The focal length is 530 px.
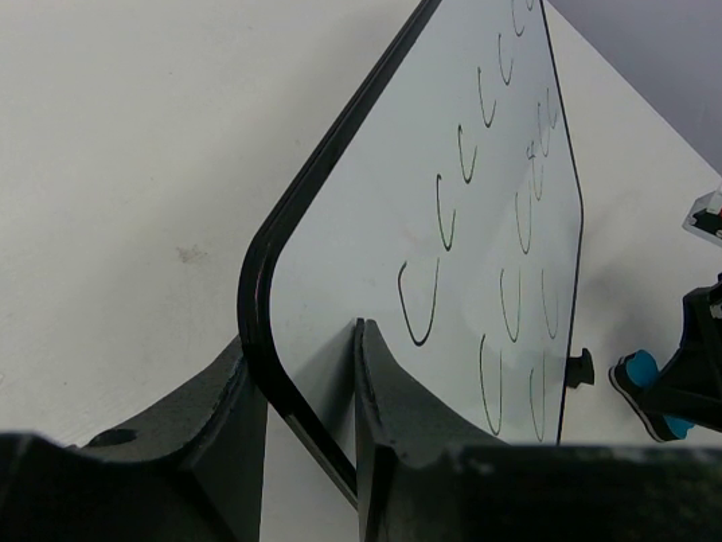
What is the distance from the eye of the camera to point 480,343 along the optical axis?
24.7cm

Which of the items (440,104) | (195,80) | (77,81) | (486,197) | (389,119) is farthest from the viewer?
(195,80)

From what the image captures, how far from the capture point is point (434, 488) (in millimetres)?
45

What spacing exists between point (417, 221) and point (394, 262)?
0.026 m

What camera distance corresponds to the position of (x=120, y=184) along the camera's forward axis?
0.354m

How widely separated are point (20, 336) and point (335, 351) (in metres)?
0.239

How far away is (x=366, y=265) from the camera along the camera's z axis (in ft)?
0.519

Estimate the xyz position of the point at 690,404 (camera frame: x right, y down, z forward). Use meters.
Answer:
(0.242, 0.098, 0.399)

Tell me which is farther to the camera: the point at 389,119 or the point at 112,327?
the point at 112,327

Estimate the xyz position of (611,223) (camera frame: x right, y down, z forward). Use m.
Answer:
(0.253, -0.048, 0.548)

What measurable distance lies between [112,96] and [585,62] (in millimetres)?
571

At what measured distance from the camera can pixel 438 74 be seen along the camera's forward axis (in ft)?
0.726

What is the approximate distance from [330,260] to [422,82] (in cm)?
10.1

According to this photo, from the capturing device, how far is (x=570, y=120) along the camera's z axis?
0.607 metres

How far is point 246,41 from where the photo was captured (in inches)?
18.27

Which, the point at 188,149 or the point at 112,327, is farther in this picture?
the point at 188,149

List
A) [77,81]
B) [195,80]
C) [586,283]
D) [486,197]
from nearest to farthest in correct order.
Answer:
[486,197] → [77,81] → [195,80] → [586,283]

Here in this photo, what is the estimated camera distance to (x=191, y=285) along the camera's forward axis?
1.124ft

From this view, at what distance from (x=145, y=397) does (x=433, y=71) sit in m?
0.235

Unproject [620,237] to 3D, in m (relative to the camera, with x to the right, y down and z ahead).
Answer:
(0.260, -0.034, 0.543)

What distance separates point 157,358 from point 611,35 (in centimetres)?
72.9

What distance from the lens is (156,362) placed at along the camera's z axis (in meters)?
0.312

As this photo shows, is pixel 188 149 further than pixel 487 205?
Yes
